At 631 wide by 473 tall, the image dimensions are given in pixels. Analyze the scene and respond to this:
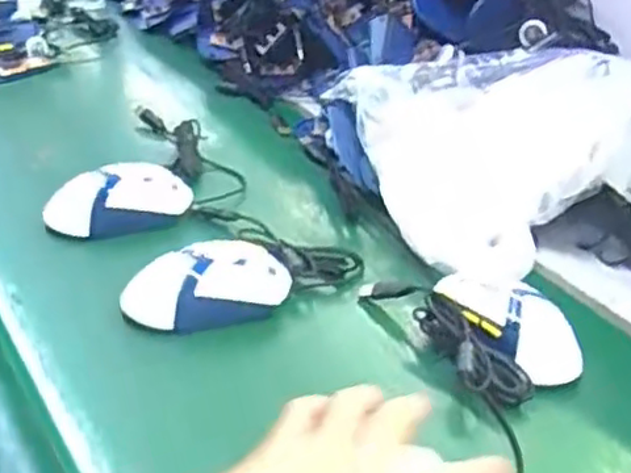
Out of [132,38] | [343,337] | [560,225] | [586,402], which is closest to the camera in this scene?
[586,402]

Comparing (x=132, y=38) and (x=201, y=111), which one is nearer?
(x=201, y=111)

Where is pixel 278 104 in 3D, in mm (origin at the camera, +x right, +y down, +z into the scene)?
(-46, -163, 992)

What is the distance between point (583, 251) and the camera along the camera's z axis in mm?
716

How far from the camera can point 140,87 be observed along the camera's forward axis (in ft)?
3.51

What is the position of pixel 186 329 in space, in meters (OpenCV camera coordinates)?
(-0.096, 0.068, 0.597)

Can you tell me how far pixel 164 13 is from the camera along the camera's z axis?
1272 millimetres

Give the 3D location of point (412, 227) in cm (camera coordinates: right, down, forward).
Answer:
(8.6, -0.8, 71.3)

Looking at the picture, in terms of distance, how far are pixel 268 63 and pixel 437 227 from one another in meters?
0.44

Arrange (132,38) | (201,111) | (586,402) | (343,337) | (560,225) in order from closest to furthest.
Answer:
(586,402) → (343,337) → (560,225) → (201,111) → (132,38)

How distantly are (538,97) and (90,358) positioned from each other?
19.36 inches

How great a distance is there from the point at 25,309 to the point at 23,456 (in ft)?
0.73

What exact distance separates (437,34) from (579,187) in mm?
331

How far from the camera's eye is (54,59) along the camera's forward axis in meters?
1.11

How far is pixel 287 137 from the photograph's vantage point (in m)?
0.92

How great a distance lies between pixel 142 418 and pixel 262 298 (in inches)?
5.34

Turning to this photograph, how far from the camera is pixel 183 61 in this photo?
44.54 inches

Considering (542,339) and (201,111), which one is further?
(201,111)

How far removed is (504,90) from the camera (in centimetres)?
81.3

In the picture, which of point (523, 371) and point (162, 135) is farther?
point (162, 135)

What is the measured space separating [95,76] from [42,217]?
445 mm

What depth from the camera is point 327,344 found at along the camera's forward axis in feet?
2.08

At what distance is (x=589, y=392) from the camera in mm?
558
